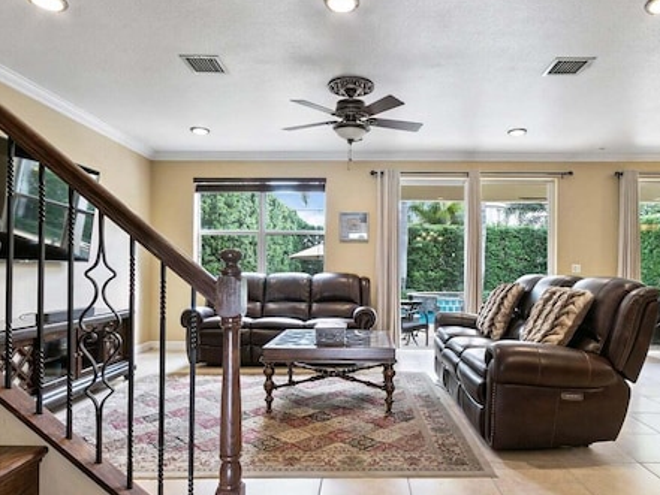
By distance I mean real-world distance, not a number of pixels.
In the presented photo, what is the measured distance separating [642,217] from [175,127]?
597 centimetres

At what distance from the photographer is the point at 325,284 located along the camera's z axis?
5872 mm

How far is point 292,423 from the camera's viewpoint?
11.0 feet

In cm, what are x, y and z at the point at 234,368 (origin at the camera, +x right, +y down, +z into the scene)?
(-30, 38, 155)

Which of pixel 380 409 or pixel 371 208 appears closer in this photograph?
pixel 380 409

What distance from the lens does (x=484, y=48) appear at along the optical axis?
3.06 meters

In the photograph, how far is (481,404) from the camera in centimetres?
288

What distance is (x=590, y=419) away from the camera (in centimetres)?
266

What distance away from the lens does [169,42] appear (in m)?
3.22

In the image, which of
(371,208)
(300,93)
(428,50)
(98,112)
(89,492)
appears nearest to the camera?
(89,492)

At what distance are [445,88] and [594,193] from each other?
3.35 meters

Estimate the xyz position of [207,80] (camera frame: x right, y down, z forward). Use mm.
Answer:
(-955, -1333, 3859)

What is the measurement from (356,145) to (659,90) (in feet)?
10.9

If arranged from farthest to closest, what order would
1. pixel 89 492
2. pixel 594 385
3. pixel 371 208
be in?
pixel 371 208 → pixel 594 385 → pixel 89 492

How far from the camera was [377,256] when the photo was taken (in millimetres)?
6157

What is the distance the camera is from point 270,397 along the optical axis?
359 centimetres

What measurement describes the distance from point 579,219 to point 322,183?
345cm

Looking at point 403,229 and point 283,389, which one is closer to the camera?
point 283,389

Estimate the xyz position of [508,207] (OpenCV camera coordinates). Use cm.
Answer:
(245, -56, 623)

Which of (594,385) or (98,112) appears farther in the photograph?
(98,112)

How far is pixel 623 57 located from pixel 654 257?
13.0 ft

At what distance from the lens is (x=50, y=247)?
4312mm

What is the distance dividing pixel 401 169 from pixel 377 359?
340 centimetres
